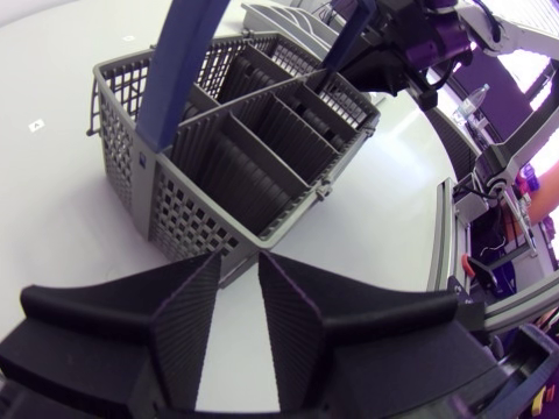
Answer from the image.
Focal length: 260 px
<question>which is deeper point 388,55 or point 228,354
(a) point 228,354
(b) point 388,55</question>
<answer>b</answer>
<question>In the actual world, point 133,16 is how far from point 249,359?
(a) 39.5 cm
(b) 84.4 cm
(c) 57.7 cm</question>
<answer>c</answer>
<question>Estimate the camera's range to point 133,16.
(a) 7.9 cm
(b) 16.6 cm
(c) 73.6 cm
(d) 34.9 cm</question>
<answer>d</answer>
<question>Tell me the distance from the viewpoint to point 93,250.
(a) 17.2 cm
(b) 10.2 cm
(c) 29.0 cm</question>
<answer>a</answer>
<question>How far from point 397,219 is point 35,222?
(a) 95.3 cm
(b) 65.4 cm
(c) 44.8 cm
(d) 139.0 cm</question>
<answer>c</answer>
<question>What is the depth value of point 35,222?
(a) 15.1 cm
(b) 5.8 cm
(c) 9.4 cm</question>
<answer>a</answer>
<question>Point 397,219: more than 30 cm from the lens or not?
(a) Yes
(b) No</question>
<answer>a</answer>
